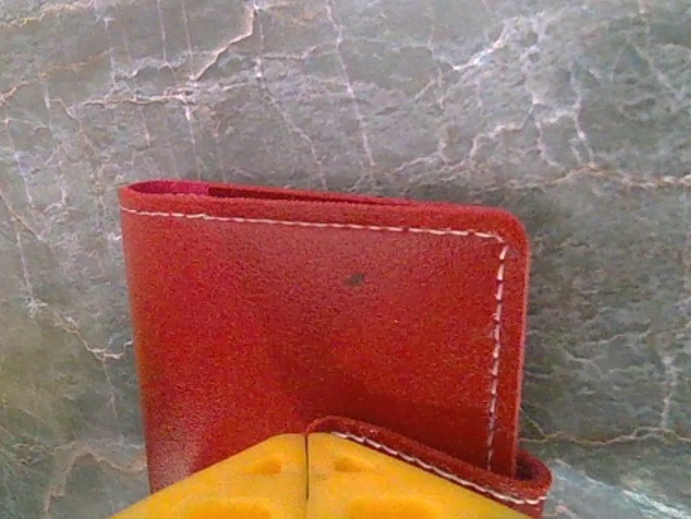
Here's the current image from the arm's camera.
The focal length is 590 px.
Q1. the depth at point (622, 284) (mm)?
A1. 90

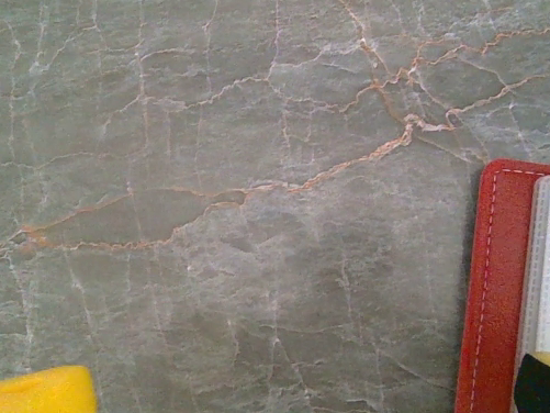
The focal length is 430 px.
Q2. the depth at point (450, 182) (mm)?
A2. 124

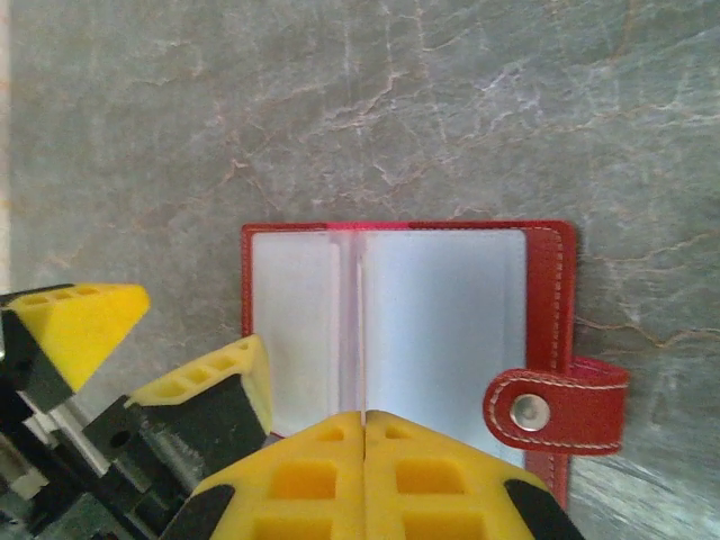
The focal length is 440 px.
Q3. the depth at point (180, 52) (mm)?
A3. 265

